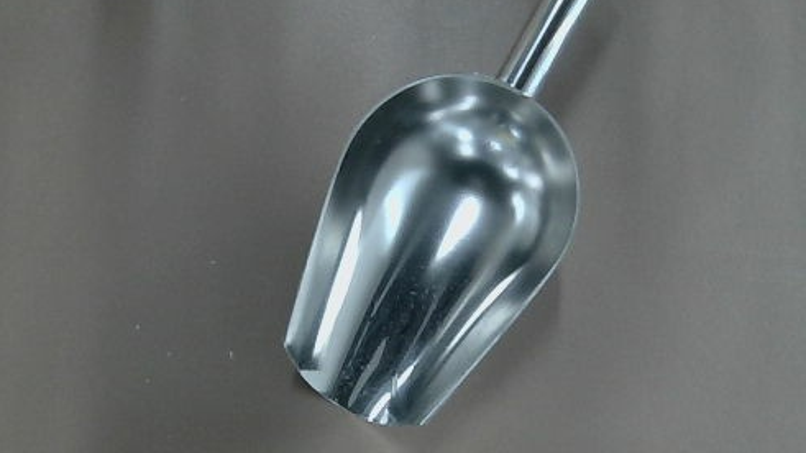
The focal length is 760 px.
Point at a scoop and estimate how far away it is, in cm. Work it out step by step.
Location: (447, 222)
Opposite edges: (364, 120), (577, 206)
Apparent span = sqrt((577 - 364)^2 + (206 - 120)^2) = 230 px
True span: about 9.0 cm
Distance = focal length * true span / apparent span = 760 * 9.0 / 230 = 29.7 cm
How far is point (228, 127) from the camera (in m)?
0.343
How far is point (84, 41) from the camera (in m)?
0.348
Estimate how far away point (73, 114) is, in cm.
34.5
